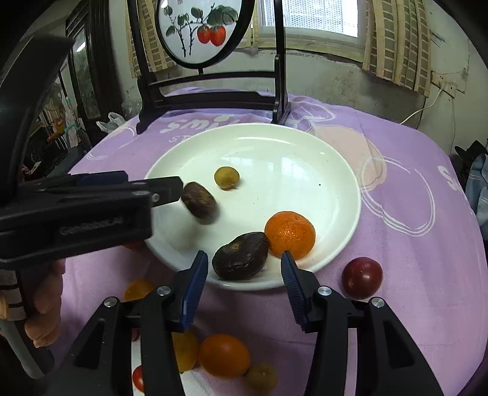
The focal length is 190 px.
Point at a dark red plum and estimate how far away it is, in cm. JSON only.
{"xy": [361, 277], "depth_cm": 12.3}
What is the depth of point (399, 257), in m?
0.148
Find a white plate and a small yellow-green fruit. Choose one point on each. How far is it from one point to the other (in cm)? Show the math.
White plate: pixel (304, 157), depth ≈ 25.0 cm
Small yellow-green fruit: pixel (226, 178), depth ≈ 21.5 cm
Gap in the image plane ≈ 11.2 cm
Depth gap = 25.0 - 21.5 = 3.5 cm
Straight-line distance = √(gap in the image plane² + depth gap²) = √(11.2² + 3.5²) = 11.7 cm
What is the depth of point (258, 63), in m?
0.750
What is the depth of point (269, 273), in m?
0.144
